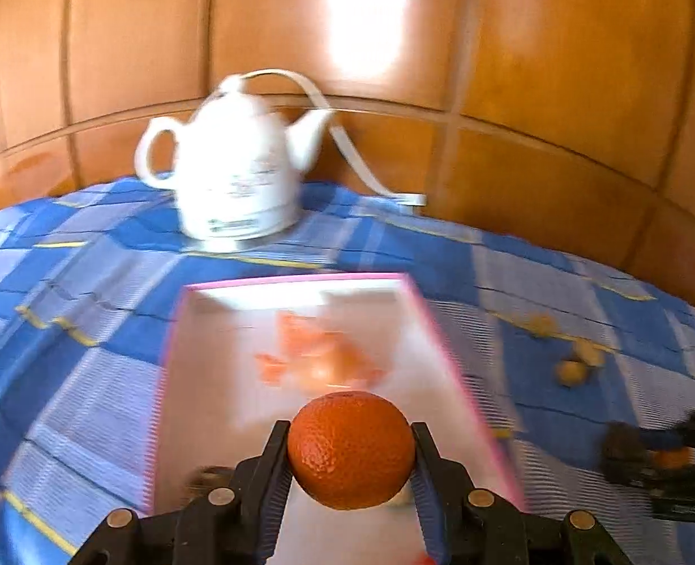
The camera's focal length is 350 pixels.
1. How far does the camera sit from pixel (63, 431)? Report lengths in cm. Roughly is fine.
17
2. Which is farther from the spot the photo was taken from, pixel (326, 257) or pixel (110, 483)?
pixel (326, 257)
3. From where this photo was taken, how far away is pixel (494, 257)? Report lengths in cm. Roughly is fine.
43
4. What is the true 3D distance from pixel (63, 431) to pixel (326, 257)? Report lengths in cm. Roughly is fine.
29
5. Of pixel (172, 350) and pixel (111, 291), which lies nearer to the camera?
pixel (172, 350)
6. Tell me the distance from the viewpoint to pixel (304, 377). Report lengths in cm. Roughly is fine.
19
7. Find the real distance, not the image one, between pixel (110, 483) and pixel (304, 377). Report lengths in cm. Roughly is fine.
14
